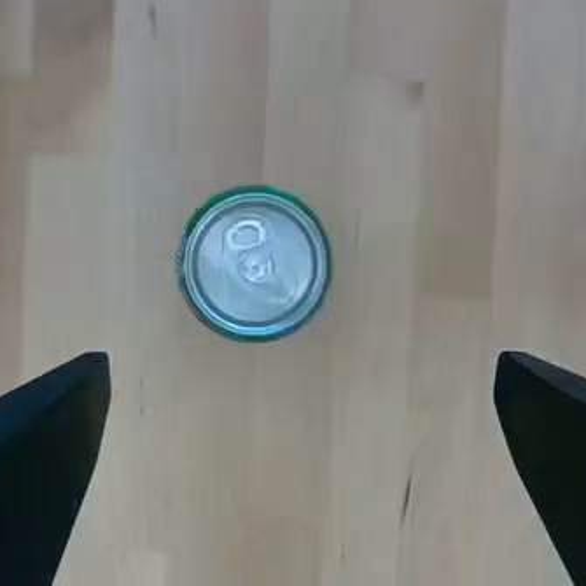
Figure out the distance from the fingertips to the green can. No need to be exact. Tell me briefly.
0.11 metres from the fingertips.
